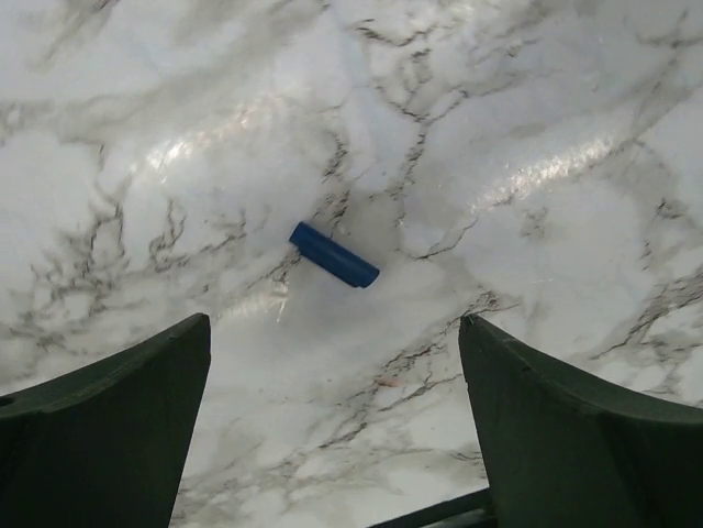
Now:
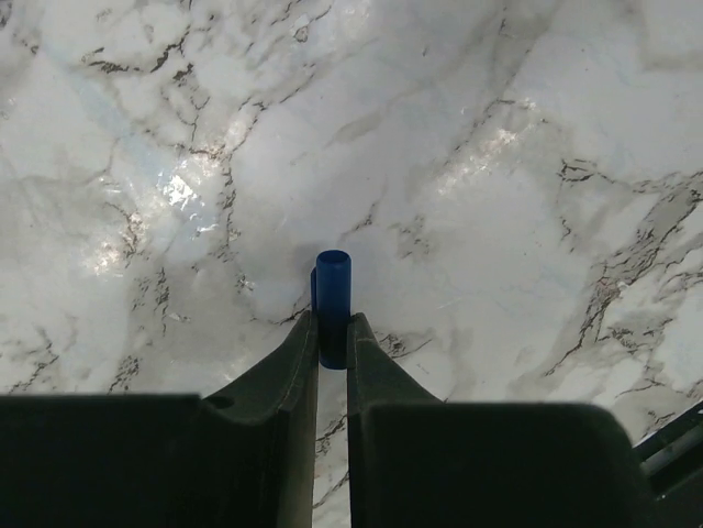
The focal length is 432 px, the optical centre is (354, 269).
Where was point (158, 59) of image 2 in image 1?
[406, 39]
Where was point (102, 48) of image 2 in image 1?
[372, 20]
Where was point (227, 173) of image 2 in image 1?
[422, 135]
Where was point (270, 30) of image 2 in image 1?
[493, 41]
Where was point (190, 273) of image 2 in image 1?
[367, 200]
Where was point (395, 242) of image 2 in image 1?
[521, 223]
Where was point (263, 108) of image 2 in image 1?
[466, 96]
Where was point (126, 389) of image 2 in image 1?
[284, 275]
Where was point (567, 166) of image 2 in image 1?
[664, 204]
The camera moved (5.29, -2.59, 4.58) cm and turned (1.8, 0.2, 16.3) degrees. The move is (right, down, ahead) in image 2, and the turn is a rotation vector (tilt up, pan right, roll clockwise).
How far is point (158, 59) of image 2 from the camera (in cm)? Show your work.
Match in image 1: (406, 39)
Lens distortion: small
Without the rotation = (406, 39) rotated by (-1.8, -0.2, -16.3) degrees = (340, 51)
Shift in x = 340 - 158 = 182 px
Pixels from centre = 340 - 354 = -14 px
Depth = (focal length * move right - pixels from centre * move ahead) / shift = (432 * 5.29 - (-14) * 4.58) / 182 = (2285.28 - (-64.12)) / 182 = 2349.4 / 182 = 12.9 cm
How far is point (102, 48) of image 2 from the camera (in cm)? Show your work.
Match in image 1: (372, 20)
Lens distortion: small
Without the rotation = (372, 20) rotated by (-1.8, -0.2, -16.3) degrees = (303, 43)
Shift in x = 303 - 102 = 201 px
Pixels from centre = 303 - 354 = -51 px
Depth = (focal length * move right - pixels from centre * move ahead) / shift = (432 * 5.29 - (-51) * 4.58) / 201 = (2285.28 - (-233.58)) / 201 = 2518.86 / 201 = 12.5 cm
